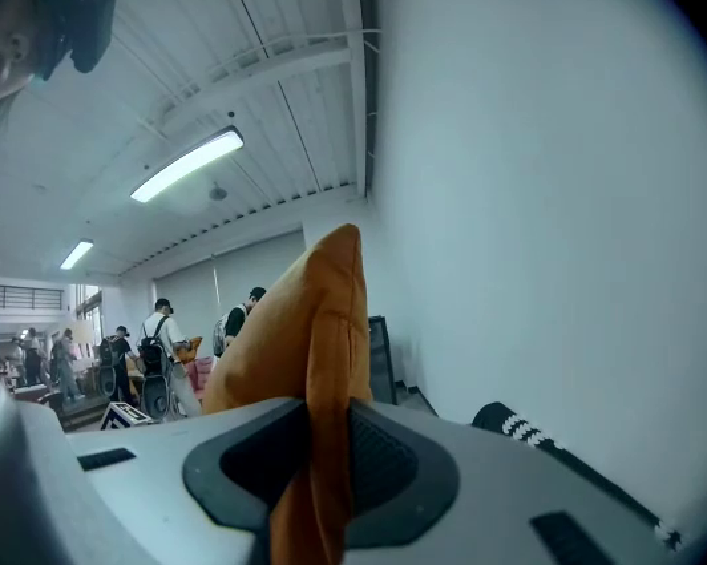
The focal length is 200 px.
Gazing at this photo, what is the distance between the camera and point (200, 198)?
2085 mm

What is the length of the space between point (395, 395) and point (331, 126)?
269.5 cm

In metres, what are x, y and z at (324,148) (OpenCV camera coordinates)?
(-0.284, -1.501, 2.016)

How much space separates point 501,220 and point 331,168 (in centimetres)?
231.0

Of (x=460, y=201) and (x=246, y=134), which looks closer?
(x=460, y=201)

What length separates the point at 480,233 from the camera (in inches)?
29.64

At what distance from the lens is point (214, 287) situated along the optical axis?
116.53 inches

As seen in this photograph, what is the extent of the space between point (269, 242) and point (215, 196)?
1367 millimetres

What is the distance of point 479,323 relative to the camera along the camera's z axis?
0.857 meters

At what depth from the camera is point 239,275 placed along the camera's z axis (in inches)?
116.95

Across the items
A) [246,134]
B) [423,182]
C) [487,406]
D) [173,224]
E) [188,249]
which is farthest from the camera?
[188,249]

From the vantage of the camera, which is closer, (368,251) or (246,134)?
(246,134)

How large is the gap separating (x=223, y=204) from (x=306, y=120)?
1.639m

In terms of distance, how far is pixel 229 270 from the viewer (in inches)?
117.75

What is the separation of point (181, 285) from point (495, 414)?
4508mm

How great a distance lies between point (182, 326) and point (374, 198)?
3937 mm

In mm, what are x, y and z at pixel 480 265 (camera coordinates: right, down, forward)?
(539, -79, 795)

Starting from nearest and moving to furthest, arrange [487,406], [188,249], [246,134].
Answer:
[487,406], [246,134], [188,249]

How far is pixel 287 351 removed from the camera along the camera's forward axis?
0.356ft

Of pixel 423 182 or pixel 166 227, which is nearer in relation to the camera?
pixel 423 182

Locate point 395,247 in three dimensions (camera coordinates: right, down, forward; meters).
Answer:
(0.469, -0.388, 2.241)

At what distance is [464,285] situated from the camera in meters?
0.957

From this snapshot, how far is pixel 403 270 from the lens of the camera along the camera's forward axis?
208.6 cm
